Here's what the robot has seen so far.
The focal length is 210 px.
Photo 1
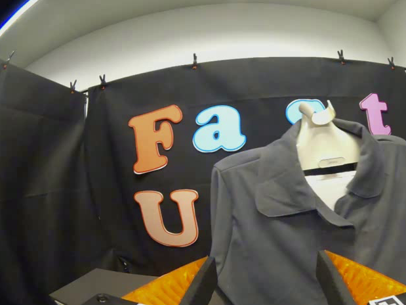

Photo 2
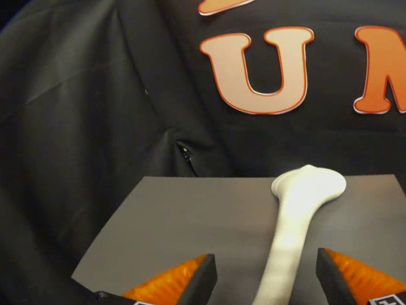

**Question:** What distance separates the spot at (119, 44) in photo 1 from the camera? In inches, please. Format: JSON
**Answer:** {"estimate_in": 62.7}

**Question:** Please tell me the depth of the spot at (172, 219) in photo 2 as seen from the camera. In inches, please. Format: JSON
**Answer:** {"estimate_in": 13.2}

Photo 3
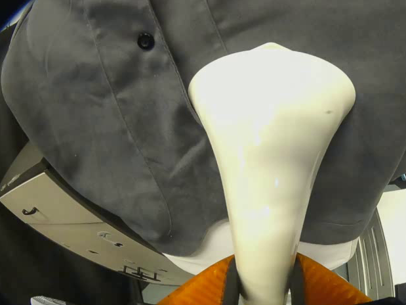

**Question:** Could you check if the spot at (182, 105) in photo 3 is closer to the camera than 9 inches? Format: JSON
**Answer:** {"estimate": true}

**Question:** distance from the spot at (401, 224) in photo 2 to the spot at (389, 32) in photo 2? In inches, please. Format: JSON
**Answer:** {"estimate_in": 22.9}

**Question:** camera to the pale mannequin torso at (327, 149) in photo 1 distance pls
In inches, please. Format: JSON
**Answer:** {"estimate_in": 12.6}

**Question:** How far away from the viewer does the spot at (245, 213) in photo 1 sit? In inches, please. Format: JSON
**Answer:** {"estimate_in": 12.7}

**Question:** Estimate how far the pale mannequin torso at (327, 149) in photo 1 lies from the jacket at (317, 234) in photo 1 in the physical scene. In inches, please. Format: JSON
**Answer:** {"estimate_in": 6.5}

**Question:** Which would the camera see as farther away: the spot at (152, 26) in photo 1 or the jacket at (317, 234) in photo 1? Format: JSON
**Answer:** {"estimate": "spot at (152, 26) in photo 1"}

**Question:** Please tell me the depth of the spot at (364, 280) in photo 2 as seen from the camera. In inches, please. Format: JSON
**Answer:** {"estimate_in": 2.8}

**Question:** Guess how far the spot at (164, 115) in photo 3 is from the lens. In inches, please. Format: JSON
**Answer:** {"estimate_in": 7.1}

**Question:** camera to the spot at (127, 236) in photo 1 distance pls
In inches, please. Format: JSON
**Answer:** {"estimate_in": 44.5}

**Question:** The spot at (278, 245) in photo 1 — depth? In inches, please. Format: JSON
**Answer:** {"estimate_in": 11.5}

